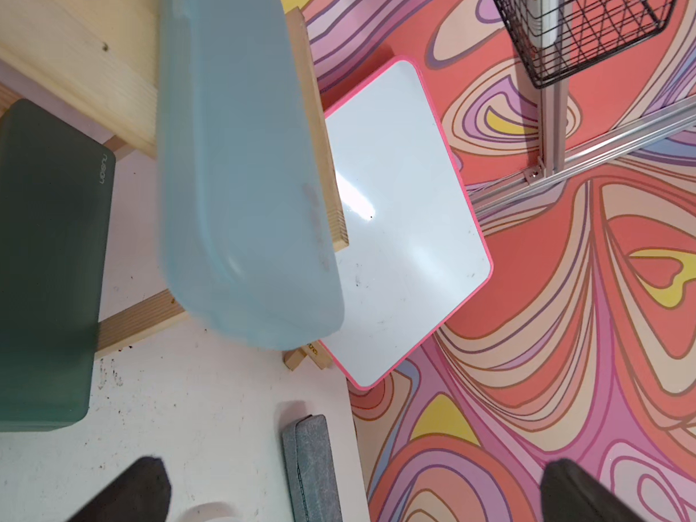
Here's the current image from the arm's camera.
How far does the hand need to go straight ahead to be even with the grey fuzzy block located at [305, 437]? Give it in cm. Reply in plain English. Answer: It's 25.0 cm.
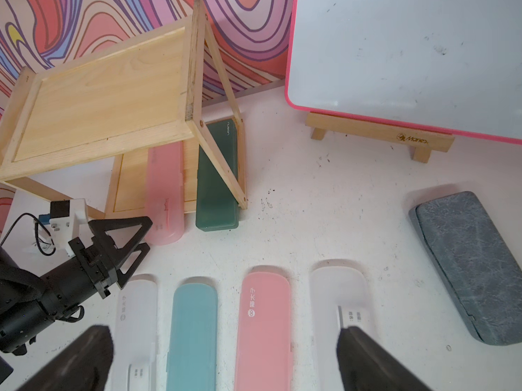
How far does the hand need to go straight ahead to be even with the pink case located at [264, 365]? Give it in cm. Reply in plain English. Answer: It's 13.8 cm.
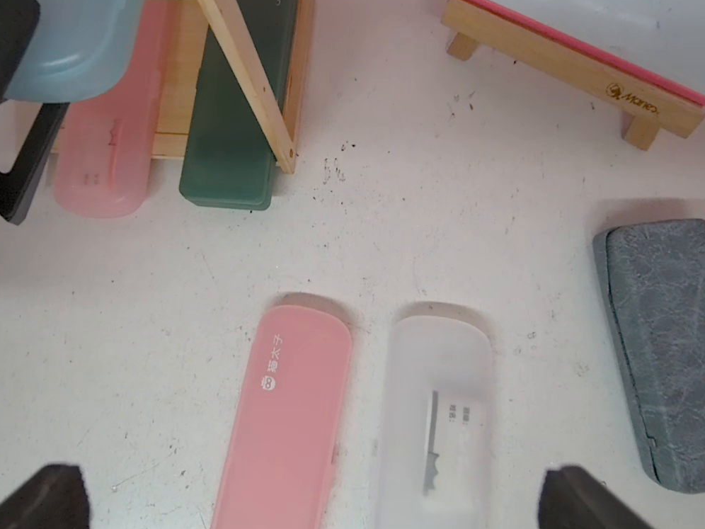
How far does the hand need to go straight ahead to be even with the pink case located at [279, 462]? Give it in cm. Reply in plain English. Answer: It's 17.1 cm.
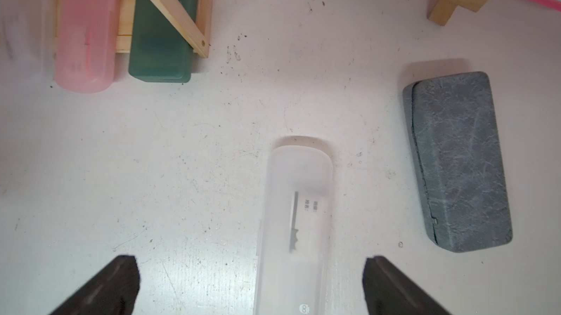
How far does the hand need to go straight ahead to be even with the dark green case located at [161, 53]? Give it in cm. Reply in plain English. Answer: It's 22.5 cm.
